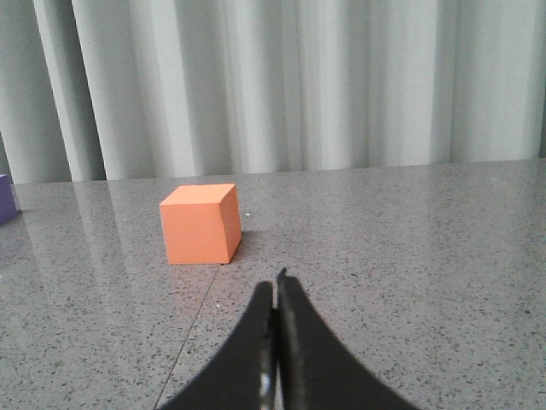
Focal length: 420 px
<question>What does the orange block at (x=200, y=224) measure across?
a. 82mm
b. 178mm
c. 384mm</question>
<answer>a. 82mm</answer>
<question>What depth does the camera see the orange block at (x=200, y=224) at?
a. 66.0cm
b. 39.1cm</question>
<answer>b. 39.1cm</answer>
